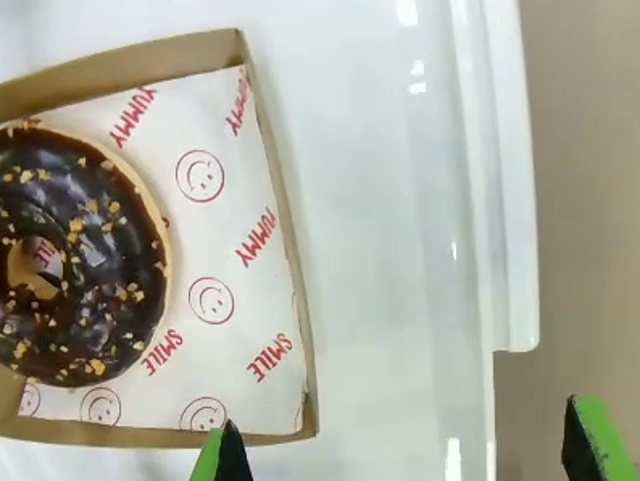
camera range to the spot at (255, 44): 7.0 in
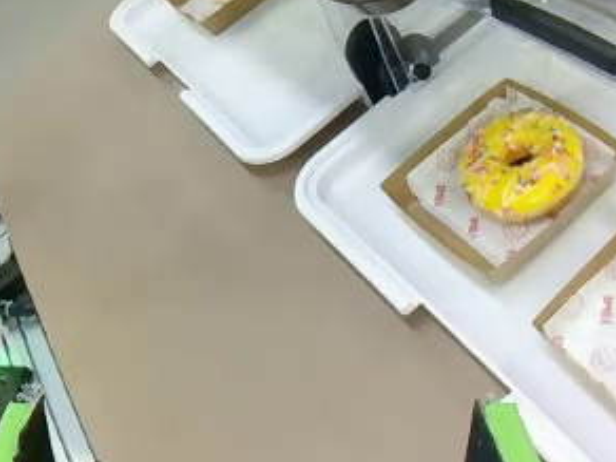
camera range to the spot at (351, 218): 24.2 in
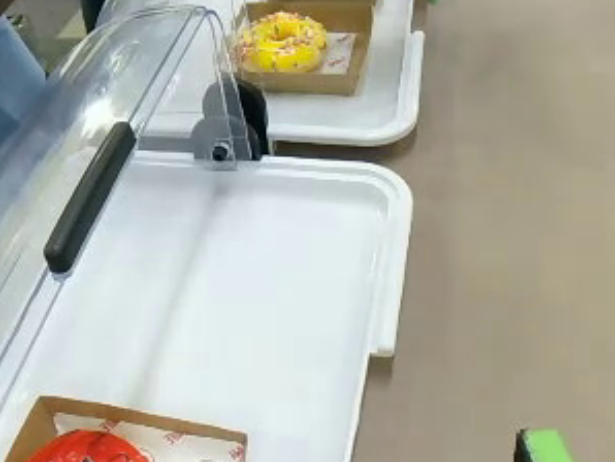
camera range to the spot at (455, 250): 22.3 in
